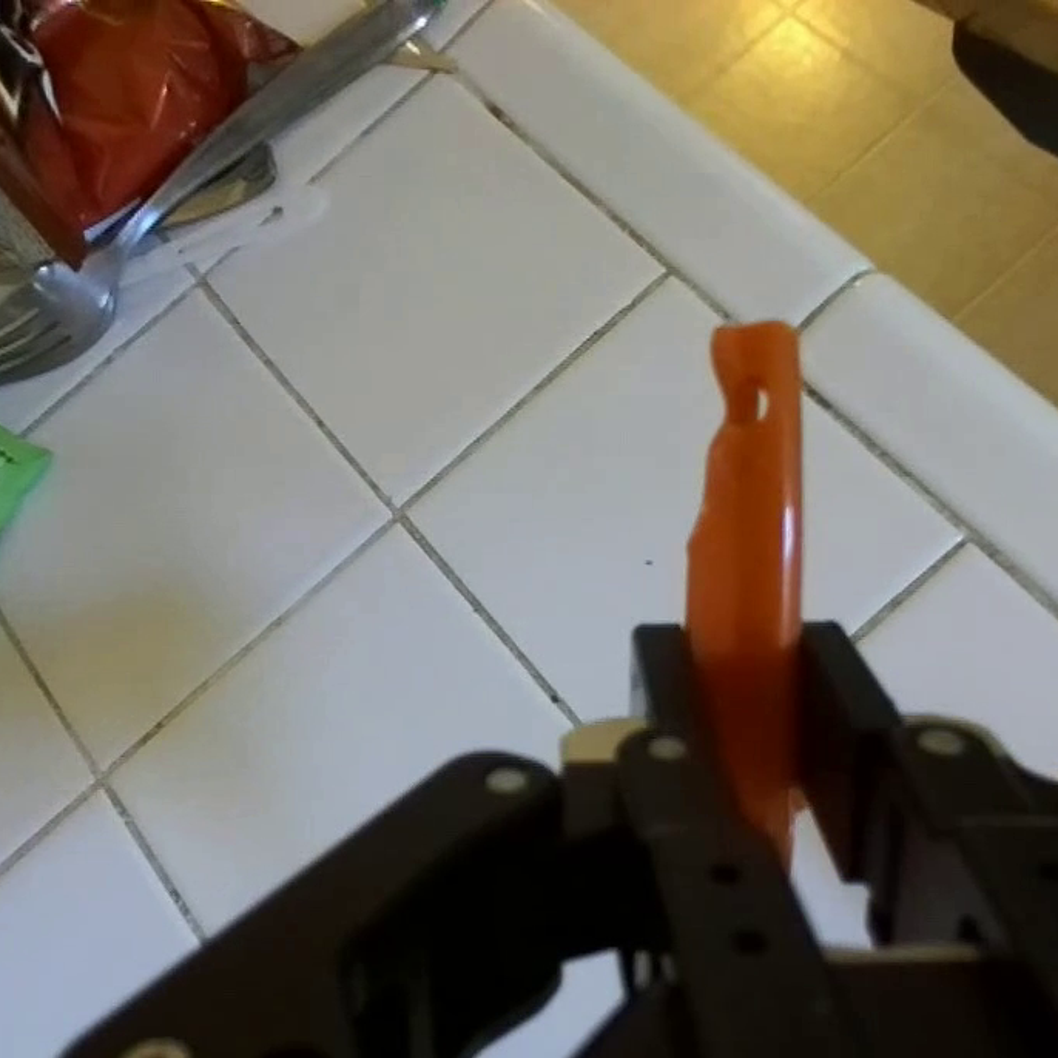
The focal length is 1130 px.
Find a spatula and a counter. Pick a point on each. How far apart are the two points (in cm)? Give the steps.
Spatula: at (754, 477), depth ≈ 15.8 cm
Counter: at (318, 758), depth ≈ 30.8 cm
Gap in the image plane ≈ 11.2 cm
Depth gap = 30.8 - 15.8 = 15.0 cm
Distance = √(gap in the image plane² + depth gap²) = √(11.2² + 15.0²) = 18.7 cm
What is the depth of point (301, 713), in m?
0.31
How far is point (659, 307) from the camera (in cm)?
32.5
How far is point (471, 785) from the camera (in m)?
0.12
